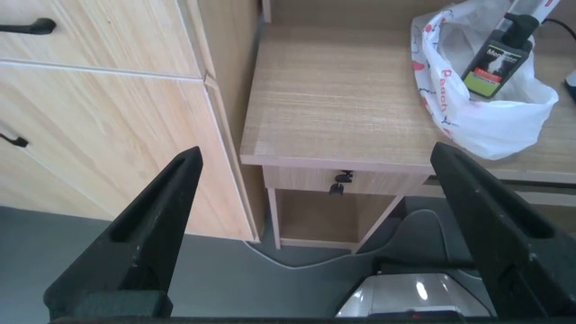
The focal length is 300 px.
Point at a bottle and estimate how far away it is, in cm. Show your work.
Location: (502, 54)
Edge pixels: (485, 42), (519, 66)
Span in the image = sqrt((519 - 485)^2 + (66 - 42)^2) = 42 px
Real span: about 6.3 cm
Distance from the camera = focal length * real span / span in the image = 300 * 6.3 / 42 = 45.0 cm
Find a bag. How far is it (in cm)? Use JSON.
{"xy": [492, 127], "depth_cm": 40.6}
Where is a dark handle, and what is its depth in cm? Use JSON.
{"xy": [42, 26], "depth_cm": 32.6}
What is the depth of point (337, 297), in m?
1.02
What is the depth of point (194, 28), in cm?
33.2
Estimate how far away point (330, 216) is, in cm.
103.6
